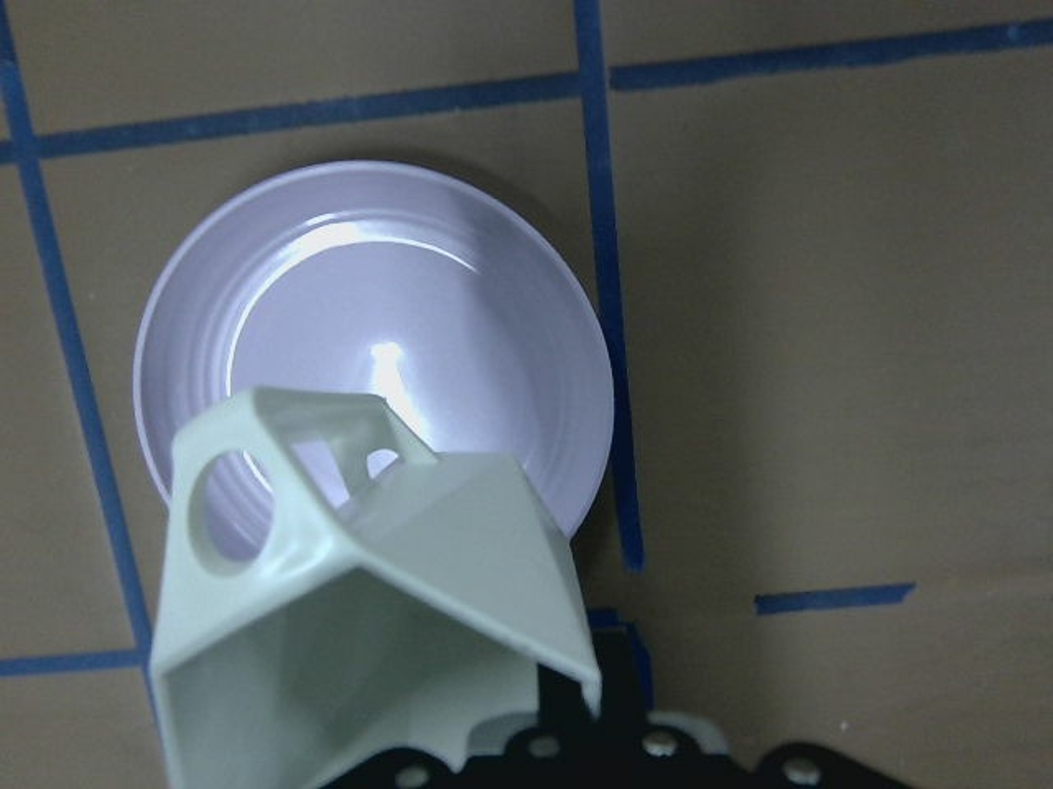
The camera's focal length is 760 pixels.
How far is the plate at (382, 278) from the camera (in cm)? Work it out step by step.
True size ≈ 18.9 cm
Edge pixels: (144, 320), (608, 360)
Apparent size = √((608 - 144)² + (360 - 320)²) = 466 px
Distance from the camera = focal length · true size / apparent size = 760 · 18.9 / 466 = 30.8 cm
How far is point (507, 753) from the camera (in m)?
0.11
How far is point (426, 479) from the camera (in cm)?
19.0
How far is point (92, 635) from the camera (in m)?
0.37
